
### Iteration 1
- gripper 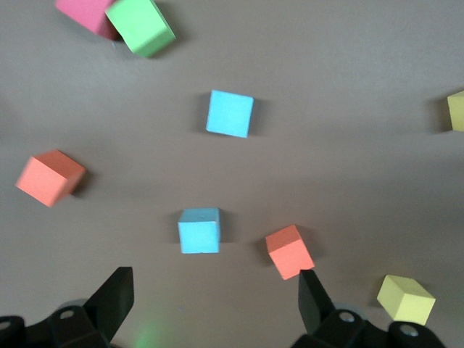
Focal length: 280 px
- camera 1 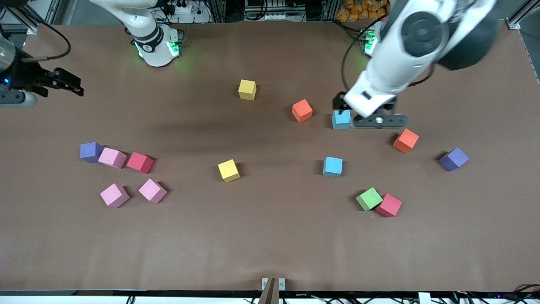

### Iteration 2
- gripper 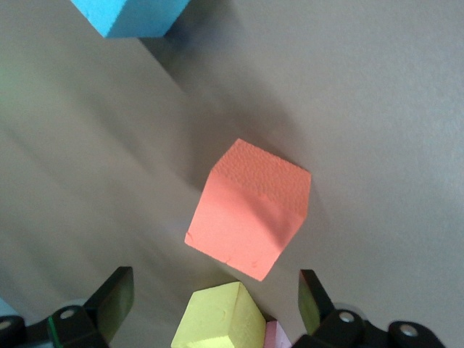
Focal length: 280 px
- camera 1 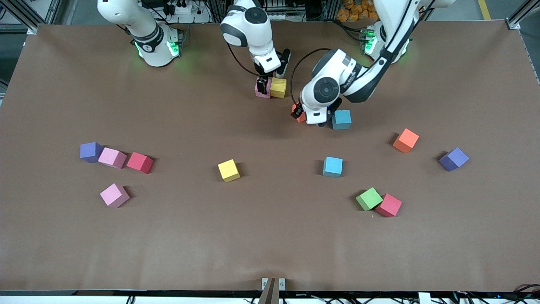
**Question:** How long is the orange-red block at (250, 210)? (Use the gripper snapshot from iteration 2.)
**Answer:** close to 3.3 inches

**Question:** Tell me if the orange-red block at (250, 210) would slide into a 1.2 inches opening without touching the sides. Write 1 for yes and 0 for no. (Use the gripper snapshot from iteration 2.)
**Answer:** 0

